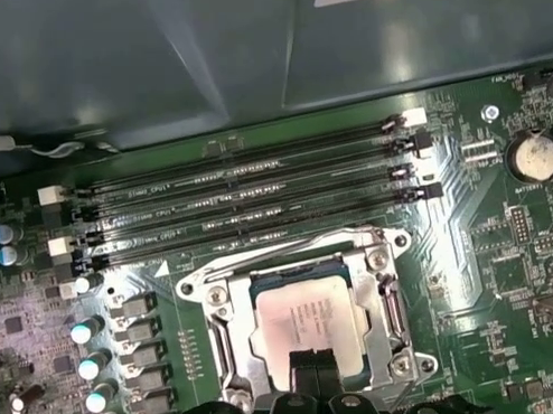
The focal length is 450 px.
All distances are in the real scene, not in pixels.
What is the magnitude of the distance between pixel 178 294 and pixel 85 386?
2.17 inches

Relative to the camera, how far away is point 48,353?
0.191 m

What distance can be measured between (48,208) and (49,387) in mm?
78

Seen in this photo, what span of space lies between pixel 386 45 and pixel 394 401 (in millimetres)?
147

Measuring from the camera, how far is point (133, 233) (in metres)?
0.189

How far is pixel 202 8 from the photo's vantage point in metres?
0.082

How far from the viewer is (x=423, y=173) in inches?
7.19

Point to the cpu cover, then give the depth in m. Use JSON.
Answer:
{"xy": [384, 299], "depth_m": 0.187}

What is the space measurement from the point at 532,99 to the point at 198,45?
0.536 ft

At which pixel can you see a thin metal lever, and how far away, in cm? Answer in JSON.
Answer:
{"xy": [268, 255], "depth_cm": 18.7}

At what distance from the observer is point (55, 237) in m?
0.174

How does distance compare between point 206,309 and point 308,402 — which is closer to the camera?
point 308,402

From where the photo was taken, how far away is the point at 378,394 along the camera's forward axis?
0.621 ft

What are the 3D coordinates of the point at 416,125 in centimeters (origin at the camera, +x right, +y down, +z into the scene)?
(5.8, -3.3, 18.0)

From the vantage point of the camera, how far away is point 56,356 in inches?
7.51

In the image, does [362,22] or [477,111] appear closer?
[362,22]

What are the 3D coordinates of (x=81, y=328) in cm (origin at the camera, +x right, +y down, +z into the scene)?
(-7.9, 4.9, 18.3)

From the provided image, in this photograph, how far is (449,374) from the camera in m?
0.194
